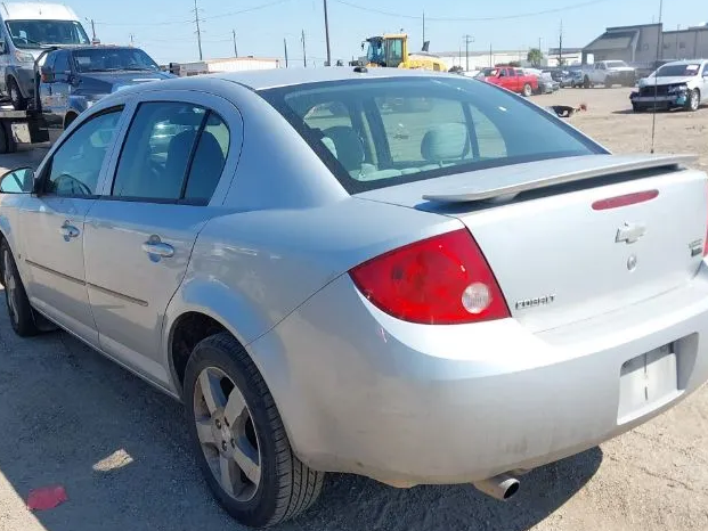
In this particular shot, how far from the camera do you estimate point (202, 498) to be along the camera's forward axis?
125 inches

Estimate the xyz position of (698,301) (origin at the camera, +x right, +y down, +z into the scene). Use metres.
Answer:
(1.23, 0.13, 2.72)

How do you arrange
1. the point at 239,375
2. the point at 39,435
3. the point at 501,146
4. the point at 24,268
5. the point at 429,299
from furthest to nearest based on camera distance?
the point at 24,268, the point at 39,435, the point at 501,146, the point at 239,375, the point at 429,299

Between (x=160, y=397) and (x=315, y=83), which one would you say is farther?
(x=160, y=397)

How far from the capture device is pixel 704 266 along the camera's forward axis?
9.49 feet

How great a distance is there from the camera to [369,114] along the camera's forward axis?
10.6ft

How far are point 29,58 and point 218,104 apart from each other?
53.7 ft

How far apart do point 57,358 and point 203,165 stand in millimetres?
2406

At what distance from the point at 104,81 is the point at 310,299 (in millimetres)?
13292

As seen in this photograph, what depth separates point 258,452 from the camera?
2.81 metres

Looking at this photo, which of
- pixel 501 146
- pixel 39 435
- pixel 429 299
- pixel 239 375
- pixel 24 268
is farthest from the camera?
pixel 24 268

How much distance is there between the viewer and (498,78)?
41554 mm

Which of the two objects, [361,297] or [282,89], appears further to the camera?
[282,89]

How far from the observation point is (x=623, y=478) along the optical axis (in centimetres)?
315

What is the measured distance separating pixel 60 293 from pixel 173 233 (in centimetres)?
157

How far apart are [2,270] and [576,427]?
15.1 feet

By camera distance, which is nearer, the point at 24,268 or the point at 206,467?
the point at 206,467

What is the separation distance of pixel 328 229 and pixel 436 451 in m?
0.77

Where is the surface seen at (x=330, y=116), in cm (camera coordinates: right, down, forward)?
(-10, -60, 305)

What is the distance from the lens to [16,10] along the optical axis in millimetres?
17822

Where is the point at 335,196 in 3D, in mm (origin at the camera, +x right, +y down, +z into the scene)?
(-63, -236, 2592)

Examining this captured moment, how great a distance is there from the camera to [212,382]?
2.98 m

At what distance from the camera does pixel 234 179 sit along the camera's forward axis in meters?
2.93
